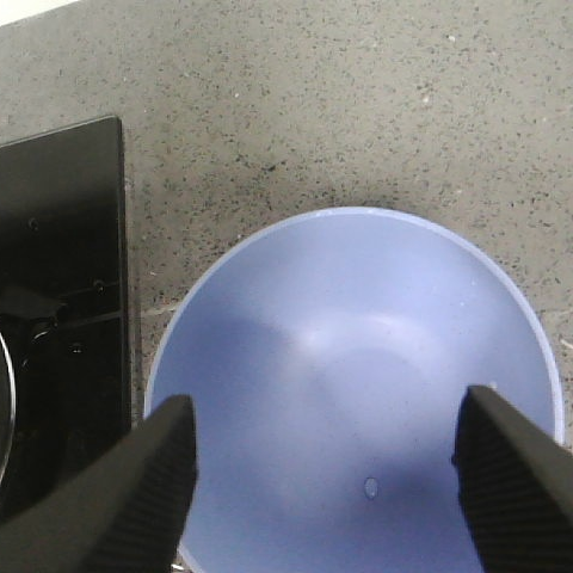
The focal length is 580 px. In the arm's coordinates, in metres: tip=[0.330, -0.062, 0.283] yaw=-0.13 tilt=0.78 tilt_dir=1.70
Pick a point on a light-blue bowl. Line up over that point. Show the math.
Light-blue bowl: at (327, 349)
Going straight down, the gripper lands at: (420, 472)
Gap right in the picture ≈ -0.040 m
Gap up in the picture ≈ 0.058 m
Picture right, in the arm's axes = (cos(yaw), sin(yaw)) = (cos(-0.13), sin(-0.13)) = (0.992, -0.130)
Picture up, in the arm's axes = (-sin(yaw), cos(yaw)) = (0.130, 0.992)
Move = gap right · picture right + gap up · picture up = -0.040 · (0.992, -0.130) + 0.058 · (0.130, 0.992) = (-0.032, 0.063) m
New position = tip + move = (0.330, -0.062) + (-0.032, 0.063) = (0.298, 0.001) m
Length of the move = √((-0.032)² + 0.063²) = 0.071 m
Lined up before the move (within 0.02 m)? 0.071 ≥ 0.02, so no
